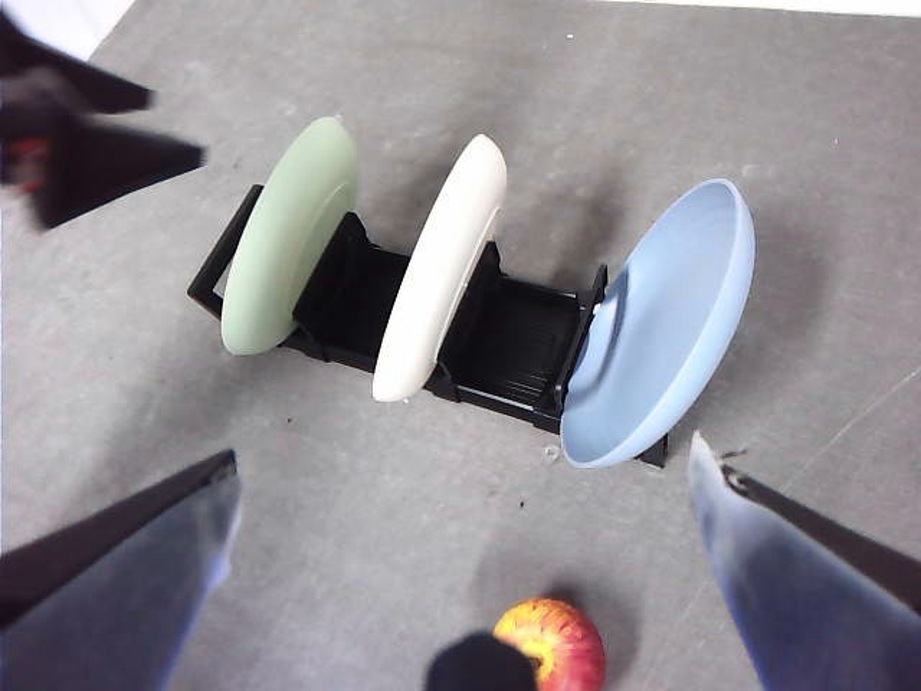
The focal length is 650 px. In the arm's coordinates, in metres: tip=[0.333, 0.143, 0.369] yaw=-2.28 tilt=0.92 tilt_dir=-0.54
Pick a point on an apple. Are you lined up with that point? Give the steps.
Apple: pixel (561, 641)
Spot straight below the gripper: (571, 634)
Error right in the picture ≈ -0.006 m
Error up in the picture ≈ -0.004 m
Picture right, in the arm's axes = (cos(yaw), sin(yaw)) = (cos(-2.28), sin(-2.28)) = (-0.651, -0.759)
Picture up, in the arm's axes = (-sin(yaw), cos(yaw)) = (0.759, -0.651)
Move = error right * picture right + error up * picture up = -0.006 * (-0.651, -0.759) + (-0.004) * (0.759, -0.651) = (0.001, 0.007) m
Goal = tip + move = (0.333, 0.143) + (0.001, 0.007) = (0.334, 0.150) m
Length of the move = sqrt(0.001^2 + 0.007^2) = 0.007 m
Lined up (within 0.02 m)? 0.007 < 0.02, so yes
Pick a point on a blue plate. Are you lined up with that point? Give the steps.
Blue plate: pixel (667, 320)
Spot straight below the gripper: (571, 634)
Error right in the picture ≈ 0.078 m
Error up in the picture ≈ 0.181 m
Picture right, in the arm's axes = (cos(yaw), sin(yaw)) = (cos(-2.28), sin(-2.28)) = (-0.651, -0.759)
Picture up, in the arm's axes = (-sin(yaw), cos(yaw)) = (0.759, -0.651)
Move = error right * picture right + error up * picture up = 0.078 * (-0.651, -0.759) + 0.181 * (0.759, -0.651) = (0.087, -0.177) m
Goal = tip + move = (0.333, 0.143) + (0.087, -0.177) = (0.420, -0.034) m
Length of the move = sqrt(0.087^2 + (-0.177)^2) = 0.197 m
Lined up (within 0.02 m)? 0.197 >= 0.02, so no
